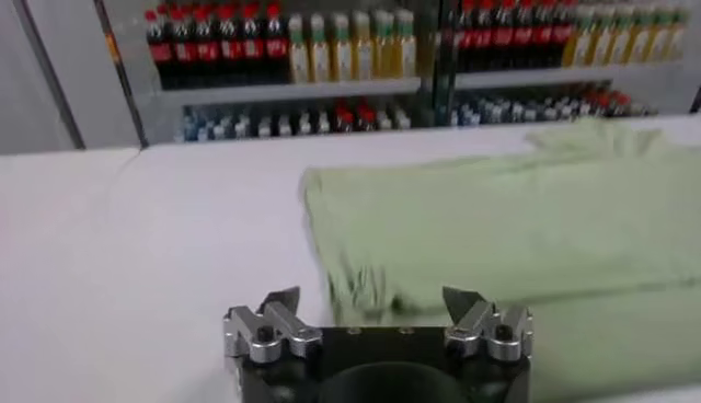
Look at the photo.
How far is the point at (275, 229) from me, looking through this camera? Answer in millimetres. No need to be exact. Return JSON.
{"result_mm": 365}
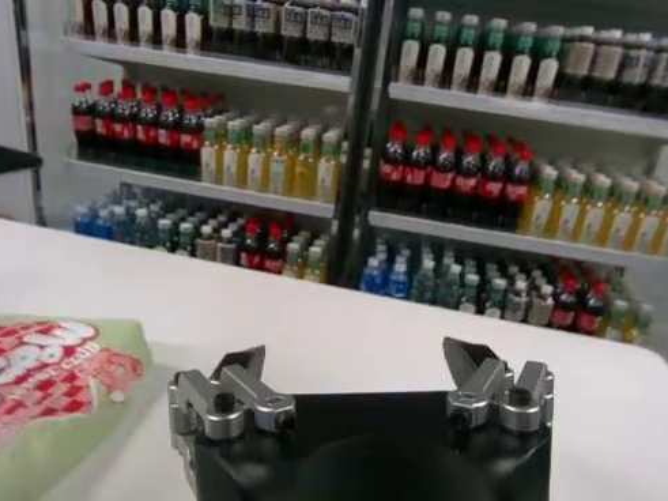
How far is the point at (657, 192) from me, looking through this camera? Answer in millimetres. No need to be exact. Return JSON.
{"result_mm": 1190}
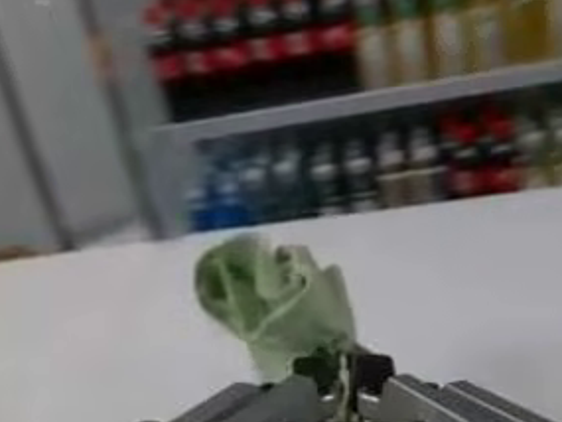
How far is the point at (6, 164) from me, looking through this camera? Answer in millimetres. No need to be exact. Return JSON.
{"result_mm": 2211}
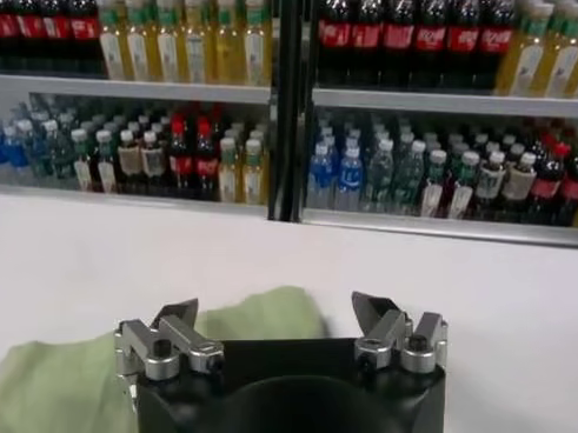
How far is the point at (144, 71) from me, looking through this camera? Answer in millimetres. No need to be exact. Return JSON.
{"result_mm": 980}
